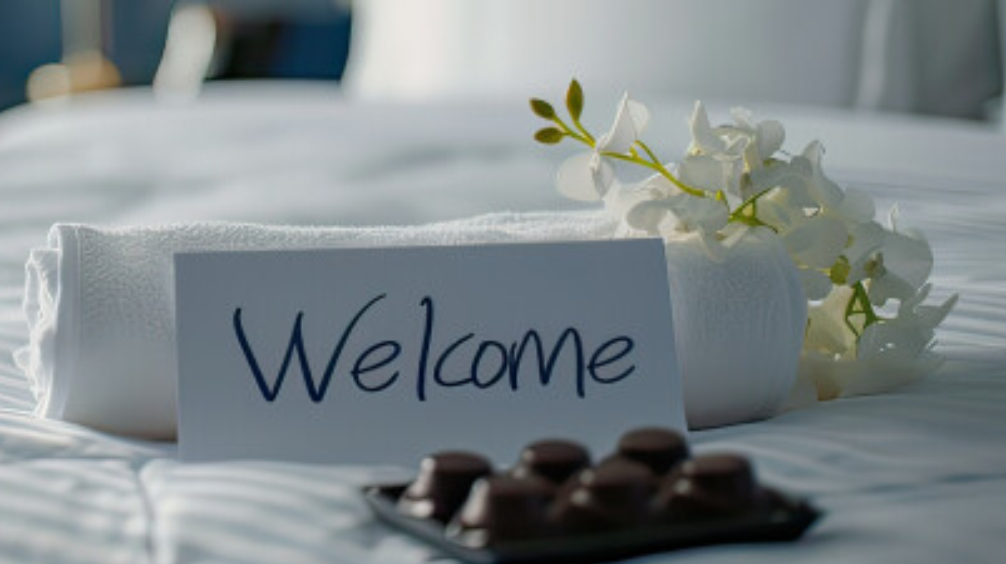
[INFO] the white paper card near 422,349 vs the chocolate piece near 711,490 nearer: the chocolate piece
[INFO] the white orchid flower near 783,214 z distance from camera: 37 in
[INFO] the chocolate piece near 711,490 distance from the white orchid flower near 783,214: 8 in
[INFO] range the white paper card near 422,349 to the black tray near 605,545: 6 in
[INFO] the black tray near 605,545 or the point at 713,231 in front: the black tray near 605,545
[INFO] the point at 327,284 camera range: 35 in
